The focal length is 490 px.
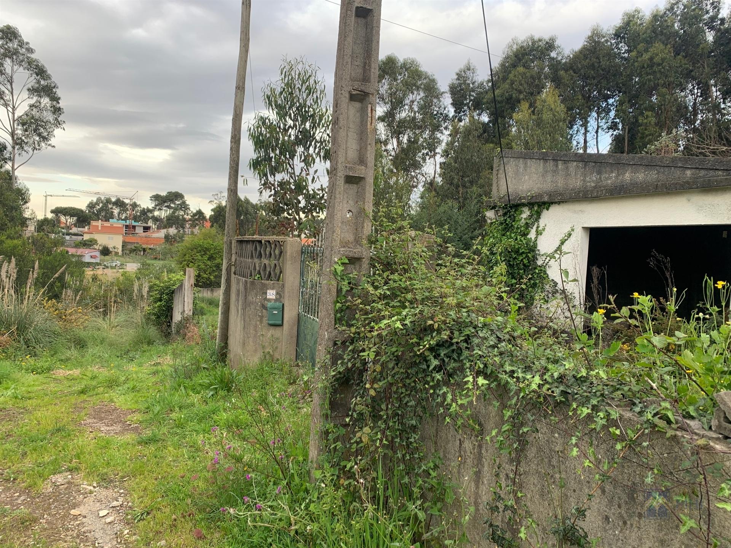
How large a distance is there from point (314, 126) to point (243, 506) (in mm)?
8308

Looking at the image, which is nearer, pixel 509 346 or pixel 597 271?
pixel 509 346

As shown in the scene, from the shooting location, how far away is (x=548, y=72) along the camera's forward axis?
91.6 feet

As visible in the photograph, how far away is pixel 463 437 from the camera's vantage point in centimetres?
267

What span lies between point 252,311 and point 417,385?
14.9 ft

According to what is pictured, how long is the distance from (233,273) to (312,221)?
7.50 ft

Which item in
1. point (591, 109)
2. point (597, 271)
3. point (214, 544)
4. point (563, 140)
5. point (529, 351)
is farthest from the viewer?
point (591, 109)

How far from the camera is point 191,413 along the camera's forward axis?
18.2 ft

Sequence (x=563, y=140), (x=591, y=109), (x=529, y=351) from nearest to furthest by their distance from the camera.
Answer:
1. (x=529, y=351)
2. (x=563, y=140)
3. (x=591, y=109)

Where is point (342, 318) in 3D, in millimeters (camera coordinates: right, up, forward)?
(-163, -311, 3434)

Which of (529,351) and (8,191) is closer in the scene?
(529,351)

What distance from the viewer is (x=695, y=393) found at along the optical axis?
1.89 metres

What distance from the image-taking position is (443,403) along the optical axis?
2.84 meters

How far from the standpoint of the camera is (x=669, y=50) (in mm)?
24562

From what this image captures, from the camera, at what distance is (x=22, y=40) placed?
93.5ft

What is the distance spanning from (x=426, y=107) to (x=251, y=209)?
1195 centimetres

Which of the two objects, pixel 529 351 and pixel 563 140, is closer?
pixel 529 351

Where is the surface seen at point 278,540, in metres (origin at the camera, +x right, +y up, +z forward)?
(-0.53, -1.62, 3.01)

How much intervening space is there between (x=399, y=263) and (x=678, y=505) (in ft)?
6.77

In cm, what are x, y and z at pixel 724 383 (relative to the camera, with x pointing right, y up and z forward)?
(137, -42, 188)

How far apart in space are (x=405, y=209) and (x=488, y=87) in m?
15.7

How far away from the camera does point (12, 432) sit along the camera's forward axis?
5.35 meters

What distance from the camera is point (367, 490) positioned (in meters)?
2.99
